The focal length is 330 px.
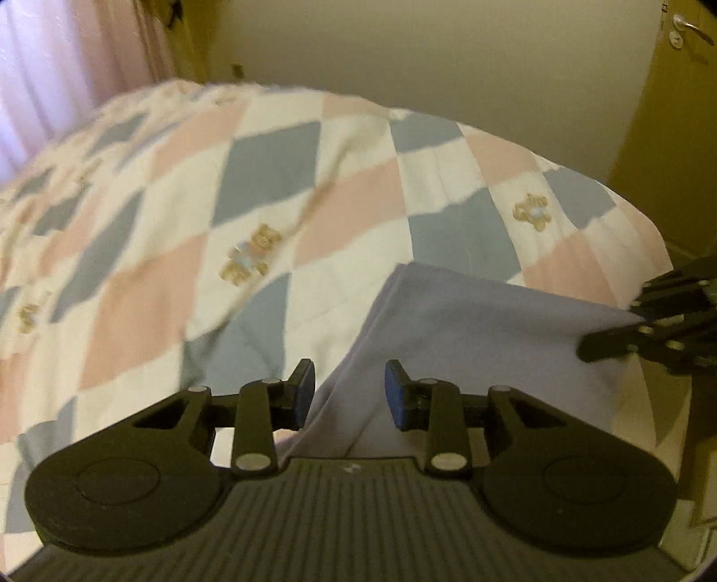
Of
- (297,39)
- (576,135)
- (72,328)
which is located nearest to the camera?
(72,328)

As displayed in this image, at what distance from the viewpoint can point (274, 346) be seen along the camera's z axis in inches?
11.16

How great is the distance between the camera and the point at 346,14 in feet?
3.658

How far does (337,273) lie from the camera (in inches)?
12.77

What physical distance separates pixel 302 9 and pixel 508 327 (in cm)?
167.0

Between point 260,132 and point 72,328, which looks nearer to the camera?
point 72,328

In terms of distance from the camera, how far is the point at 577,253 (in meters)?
0.332

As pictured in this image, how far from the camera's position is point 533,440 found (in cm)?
6.3

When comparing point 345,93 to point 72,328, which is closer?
point 72,328

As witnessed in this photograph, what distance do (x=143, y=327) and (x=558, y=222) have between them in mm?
503

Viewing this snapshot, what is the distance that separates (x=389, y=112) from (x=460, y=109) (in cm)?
93.5

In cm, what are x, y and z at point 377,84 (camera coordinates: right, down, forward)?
(11.6, -92.5, 135.2)

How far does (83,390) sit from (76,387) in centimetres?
1.2

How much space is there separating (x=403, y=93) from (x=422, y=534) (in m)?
1.593

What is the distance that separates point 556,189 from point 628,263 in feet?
0.529

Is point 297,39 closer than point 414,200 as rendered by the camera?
No

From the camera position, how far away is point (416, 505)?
49 mm

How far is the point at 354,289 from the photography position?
31.2 cm

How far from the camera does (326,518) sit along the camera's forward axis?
0.152 ft

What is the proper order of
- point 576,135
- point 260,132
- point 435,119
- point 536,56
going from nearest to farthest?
point 260,132
point 435,119
point 536,56
point 576,135

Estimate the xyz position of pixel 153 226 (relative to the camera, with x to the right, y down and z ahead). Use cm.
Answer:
(-24.6, -7.0, 35.5)

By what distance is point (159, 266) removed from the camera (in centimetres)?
33.3

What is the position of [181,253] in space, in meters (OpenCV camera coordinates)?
(-0.195, -0.034, 0.344)
